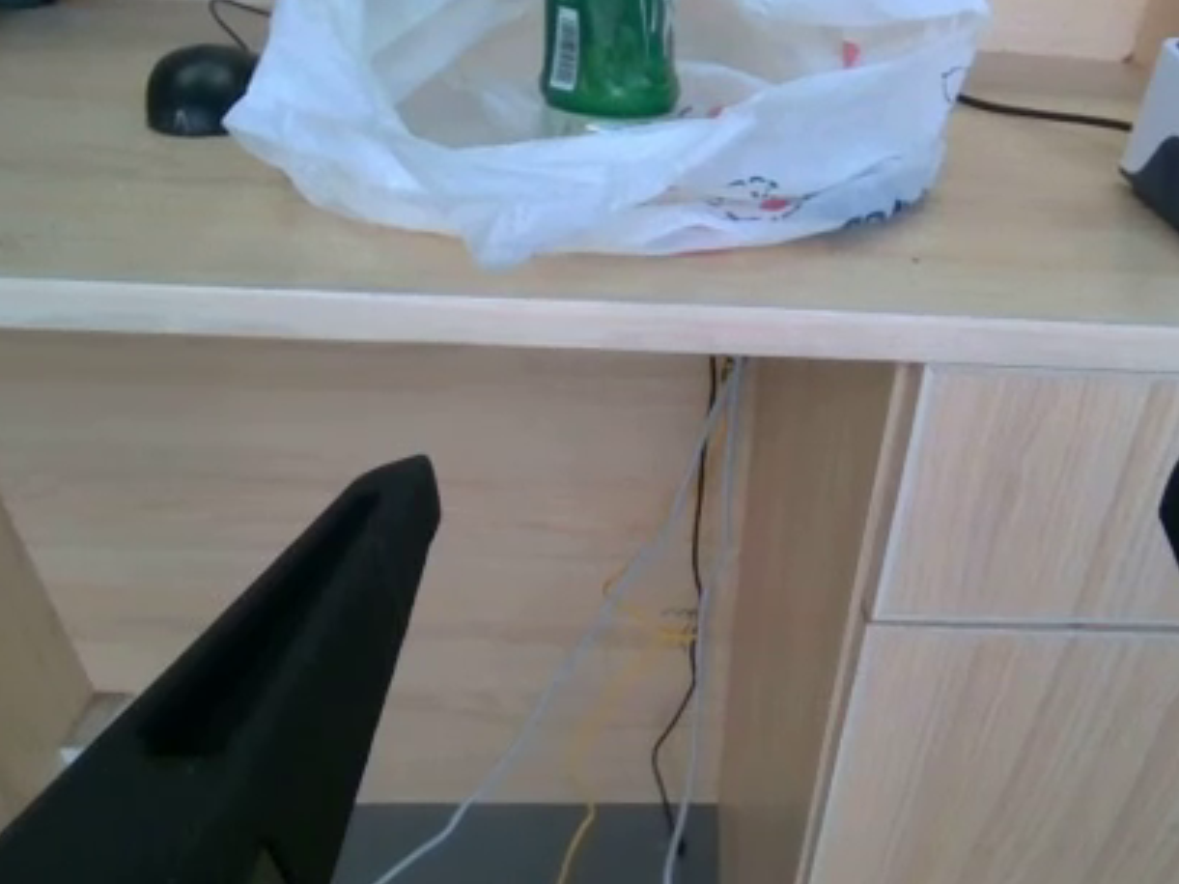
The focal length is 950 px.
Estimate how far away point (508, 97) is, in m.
0.422
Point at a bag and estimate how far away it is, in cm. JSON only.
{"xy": [844, 157], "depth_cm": 36.2}
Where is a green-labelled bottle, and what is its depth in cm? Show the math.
Location: (606, 82)
Endpoints: (546, 56), (673, 56)
Apparent size = 673 − 546 = 127 px
Real size ≈ 5.8 cm
Distance = focal length × real size / apparent size = 950 × 5.8 / 127 = 43.4 cm
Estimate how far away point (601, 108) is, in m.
0.431
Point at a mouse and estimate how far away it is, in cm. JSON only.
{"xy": [201, 73], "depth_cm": 44.0}
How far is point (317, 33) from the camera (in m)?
0.295
